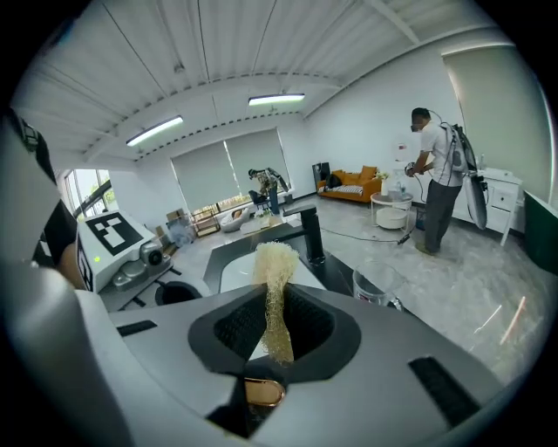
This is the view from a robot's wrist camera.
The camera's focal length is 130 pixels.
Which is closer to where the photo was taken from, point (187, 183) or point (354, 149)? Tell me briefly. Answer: Point (354, 149) is nearer.
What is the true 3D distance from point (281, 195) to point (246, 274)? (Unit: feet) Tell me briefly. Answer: 12.9 feet
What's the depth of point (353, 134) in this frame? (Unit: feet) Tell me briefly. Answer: 8.2 feet from the camera.
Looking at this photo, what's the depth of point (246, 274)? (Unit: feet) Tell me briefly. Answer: I'd say 1.8 feet.
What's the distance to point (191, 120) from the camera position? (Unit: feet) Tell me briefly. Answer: Roughly 7.5 feet.
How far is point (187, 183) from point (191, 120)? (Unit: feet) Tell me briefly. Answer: Roughly 6.0 feet in a straight line.
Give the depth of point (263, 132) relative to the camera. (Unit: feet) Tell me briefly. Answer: Close to 12.3 feet.
